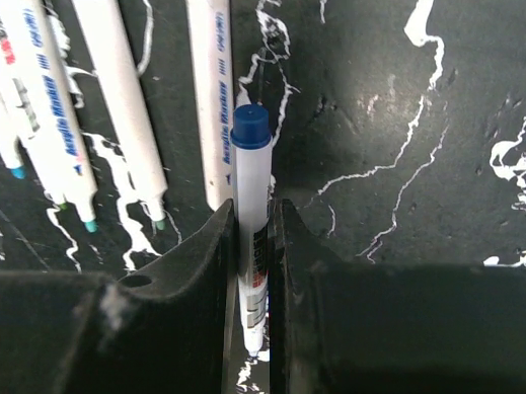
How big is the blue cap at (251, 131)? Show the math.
True size: about 1.2 cm
Edges: (251, 104), (251, 149)
Apparent size = 149 - 104 = 45 px
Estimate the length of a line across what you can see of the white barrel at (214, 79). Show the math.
True size: about 1.3 cm
Edges: (193, 81), (231, 79)
Apparent size = sqrt((231 - 193)^2 + (81 - 79)^2) = 38 px
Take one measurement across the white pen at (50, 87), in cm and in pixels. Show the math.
True size: about 1.3 cm
Edges: (31, 94), (66, 82)
Apparent size = sqrt((66 - 31)^2 + (94 - 82)^2) = 37 px
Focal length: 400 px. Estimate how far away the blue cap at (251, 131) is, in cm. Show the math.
Distance from the camera = focal length * true size / apparent size = 400 * 1.2 / 45 = 10.7 cm
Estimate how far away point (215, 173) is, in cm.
15.4
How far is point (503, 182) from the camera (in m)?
0.15
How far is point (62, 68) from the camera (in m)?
0.15
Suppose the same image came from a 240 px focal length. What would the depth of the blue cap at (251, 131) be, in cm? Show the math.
Distance from the camera = focal length * true size / apparent size = 240 * 1.2 / 45 = 6.4 cm
